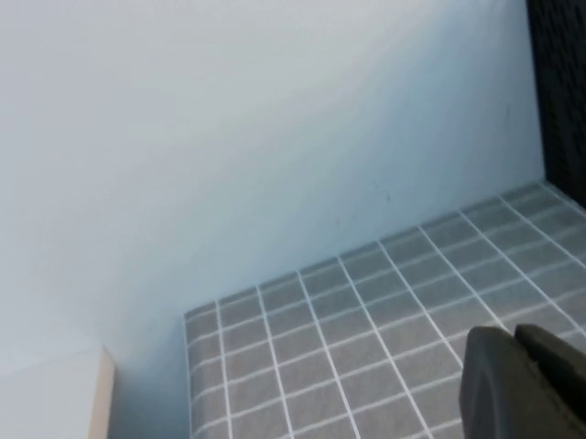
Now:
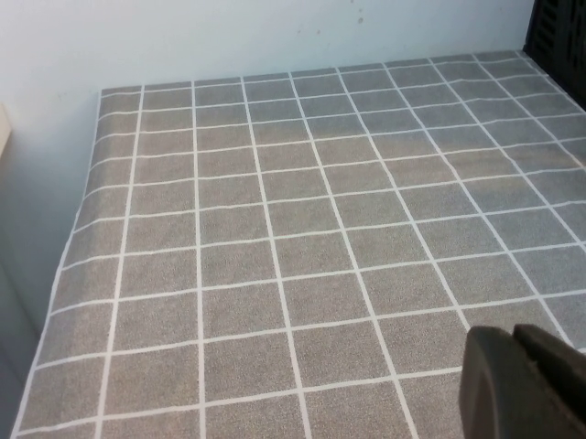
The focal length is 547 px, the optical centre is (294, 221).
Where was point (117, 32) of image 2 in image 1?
[187, 267]
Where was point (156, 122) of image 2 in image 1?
[236, 338]
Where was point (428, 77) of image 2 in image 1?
[465, 232]
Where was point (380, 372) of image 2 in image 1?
out of view
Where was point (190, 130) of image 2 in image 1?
[267, 342]
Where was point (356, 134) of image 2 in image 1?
[414, 314]
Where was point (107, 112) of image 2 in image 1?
[193, 337]
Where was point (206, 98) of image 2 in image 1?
[273, 302]
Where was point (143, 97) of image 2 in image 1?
[219, 314]
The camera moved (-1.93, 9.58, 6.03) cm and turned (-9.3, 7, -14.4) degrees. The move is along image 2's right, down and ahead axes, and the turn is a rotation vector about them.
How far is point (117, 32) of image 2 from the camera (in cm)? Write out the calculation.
In image 1: (187, 267)
Lens distortion: small
With the camera's turn undone = (187, 267) rotated by (9.3, -7, 14.4) degrees = (118, 141)
Shift in y = 141 − 32 = 109 px
Pixels from centre = 141 − 221 = -80 px
Depth = (focal length × move down − pixels from centre × move ahead) ÷ shift = (547 × 9.58 − (-80) × 6.03) ÷ 109 = (5240.26 − (-482.4)) ÷ 109 = 5722.66 ÷ 109 = 52.5 cm
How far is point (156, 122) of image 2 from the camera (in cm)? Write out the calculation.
In image 1: (236, 338)
Lens distortion: small
With the camera's turn undone = (236, 338) rotated by (9.3, -7, 14.4) degrees = (153, 223)
Shift in y = 223 − 122 = 101 px
Pixels from centre = 223 − 221 = 2 px
Depth = (focal length × move down − pixels from centre × move ahead) ÷ shift = (547 × 9.58 − 2 × 6.03) ÷ 101 = (5240.26 − 12.06) ÷ 101 = 5228.2 ÷ 101 = 51.8 cm
